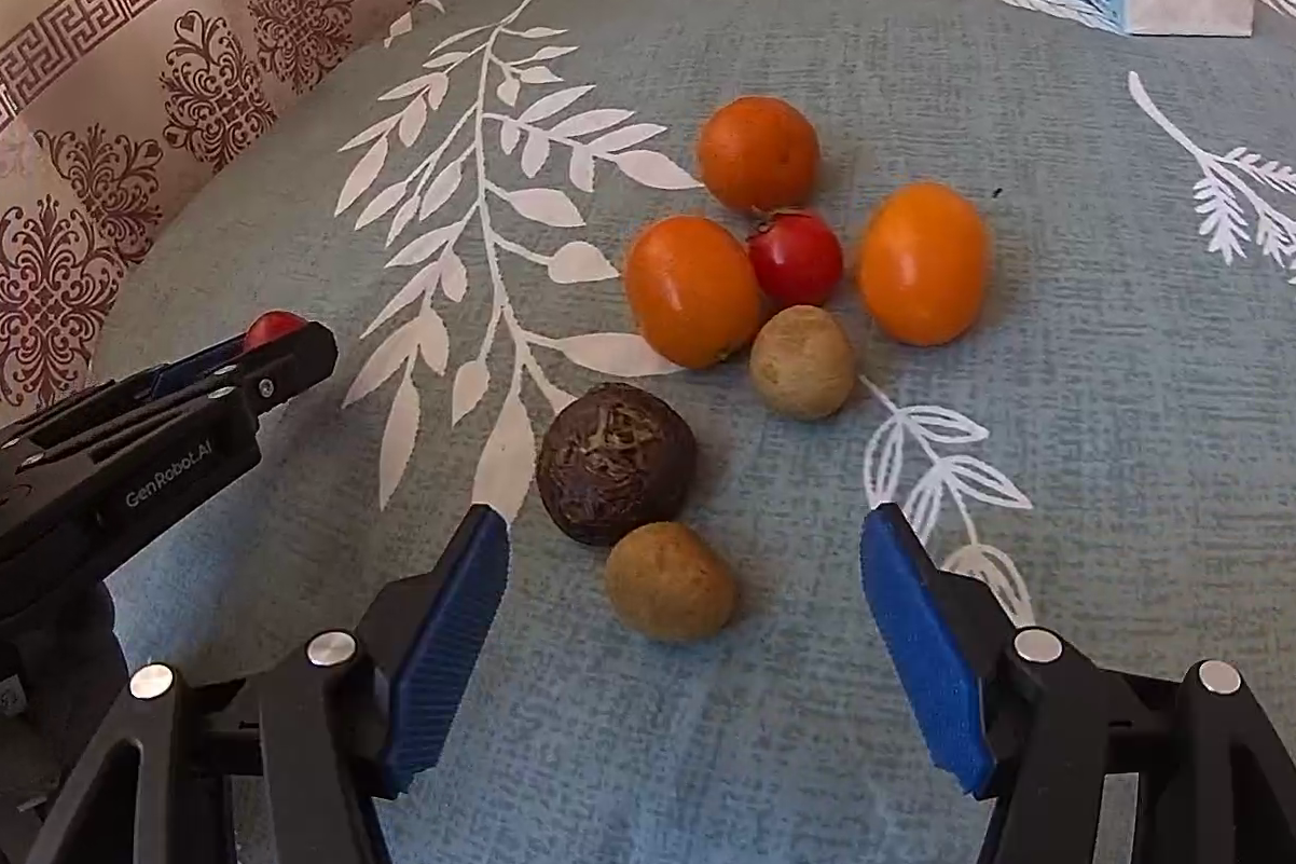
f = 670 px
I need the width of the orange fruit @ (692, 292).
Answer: roughly 3.3 centimeters
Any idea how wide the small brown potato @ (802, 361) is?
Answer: roughly 2.4 centimeters
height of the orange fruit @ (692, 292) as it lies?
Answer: roughly 3.0 centimeters
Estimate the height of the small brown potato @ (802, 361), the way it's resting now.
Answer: roughly 2.2 centimeters
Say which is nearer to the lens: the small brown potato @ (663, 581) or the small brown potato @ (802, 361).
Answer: the small brown potato @ (663, 581)
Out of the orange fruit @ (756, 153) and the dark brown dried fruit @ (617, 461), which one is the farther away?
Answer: the orange fruit
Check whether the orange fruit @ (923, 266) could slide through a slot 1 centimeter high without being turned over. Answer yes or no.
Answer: no
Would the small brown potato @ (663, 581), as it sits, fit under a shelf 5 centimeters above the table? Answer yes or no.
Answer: yes
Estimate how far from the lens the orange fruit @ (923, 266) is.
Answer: roughly 15.2 centimeters
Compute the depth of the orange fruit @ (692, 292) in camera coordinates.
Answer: roughly 16.5 centimeters
